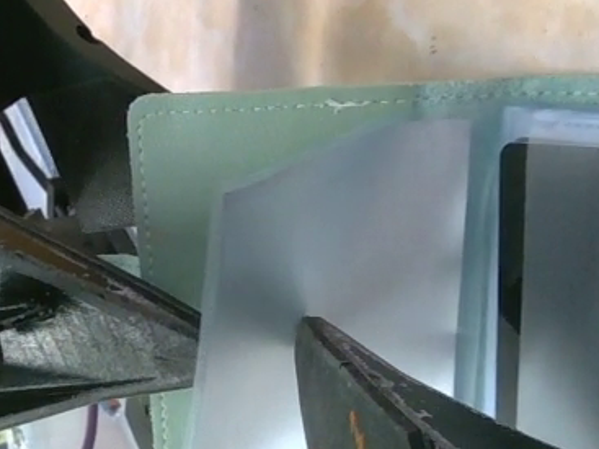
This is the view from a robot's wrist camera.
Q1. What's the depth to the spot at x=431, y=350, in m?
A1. Looks like 0.150 metres.

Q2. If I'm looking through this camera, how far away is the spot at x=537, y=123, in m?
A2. Somewhere near 0.135 metres.

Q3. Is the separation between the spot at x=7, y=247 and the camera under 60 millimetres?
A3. No

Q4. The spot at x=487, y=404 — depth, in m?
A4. Estimated at 0.148 metres.

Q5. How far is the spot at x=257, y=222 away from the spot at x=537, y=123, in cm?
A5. The distance is about 5.3 centimetres.

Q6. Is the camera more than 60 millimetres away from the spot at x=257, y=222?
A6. Yes

